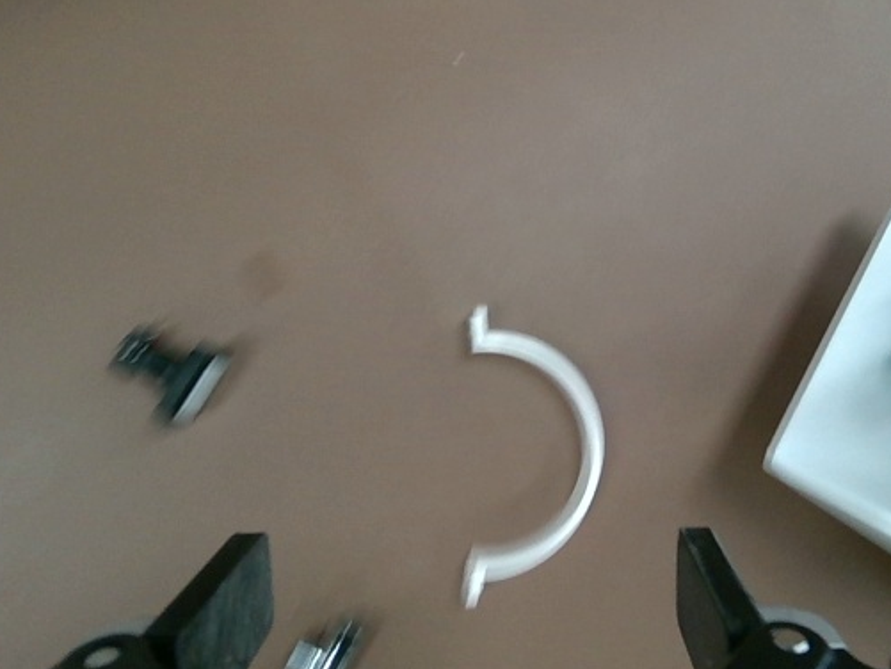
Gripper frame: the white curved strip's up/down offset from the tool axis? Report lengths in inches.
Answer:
down by 6.0
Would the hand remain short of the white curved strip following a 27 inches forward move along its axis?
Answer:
no
